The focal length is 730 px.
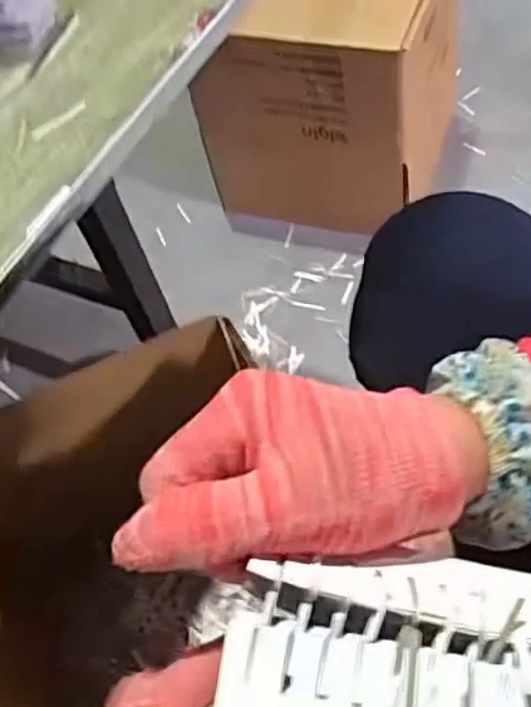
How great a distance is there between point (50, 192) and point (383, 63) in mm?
490

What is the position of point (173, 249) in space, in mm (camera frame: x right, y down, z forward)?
(-142, -163, 1154)

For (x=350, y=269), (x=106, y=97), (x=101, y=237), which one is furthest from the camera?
(x=350, y=269)

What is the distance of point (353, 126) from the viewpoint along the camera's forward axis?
2.932 ft

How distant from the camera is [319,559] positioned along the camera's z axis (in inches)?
9.69

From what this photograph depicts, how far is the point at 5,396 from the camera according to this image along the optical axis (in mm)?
981

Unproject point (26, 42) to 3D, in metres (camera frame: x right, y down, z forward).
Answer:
(-0.165, -0.216, 0.519)

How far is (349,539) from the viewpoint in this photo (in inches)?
9.55

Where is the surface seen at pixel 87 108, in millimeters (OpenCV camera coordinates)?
(-114, -158, 478)

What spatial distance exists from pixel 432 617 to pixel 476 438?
63mm

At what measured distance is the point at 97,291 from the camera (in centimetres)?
71.9

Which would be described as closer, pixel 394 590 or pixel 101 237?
pixel 394 590

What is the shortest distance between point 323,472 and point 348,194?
81.1cm

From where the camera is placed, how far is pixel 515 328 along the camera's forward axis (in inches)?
16.98

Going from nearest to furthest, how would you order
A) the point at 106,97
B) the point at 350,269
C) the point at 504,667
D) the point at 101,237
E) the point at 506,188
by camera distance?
1. the point at 504,667
2. the point at 106,97
3. the point at 101,237
4. the point at 350,269
5. the point at 506,188

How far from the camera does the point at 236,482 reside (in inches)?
9.57

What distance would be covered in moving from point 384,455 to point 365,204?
31.94 inches

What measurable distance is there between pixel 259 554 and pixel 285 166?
0.809 meters

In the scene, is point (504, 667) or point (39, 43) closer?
point (504, 667)

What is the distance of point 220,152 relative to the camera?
1.026 m

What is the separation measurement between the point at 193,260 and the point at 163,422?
0.552 meters

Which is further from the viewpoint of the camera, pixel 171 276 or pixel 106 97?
pixel 171 276

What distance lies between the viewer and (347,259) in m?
1.005
